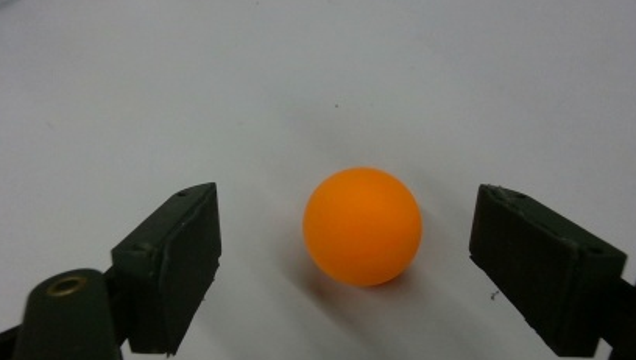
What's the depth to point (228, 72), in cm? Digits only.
17.4

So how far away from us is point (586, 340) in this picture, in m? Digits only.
0.065

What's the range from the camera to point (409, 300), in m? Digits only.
0.124

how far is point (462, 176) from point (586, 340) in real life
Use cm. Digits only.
8.8

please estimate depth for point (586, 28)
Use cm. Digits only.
18.6

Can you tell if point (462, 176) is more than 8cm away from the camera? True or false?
True

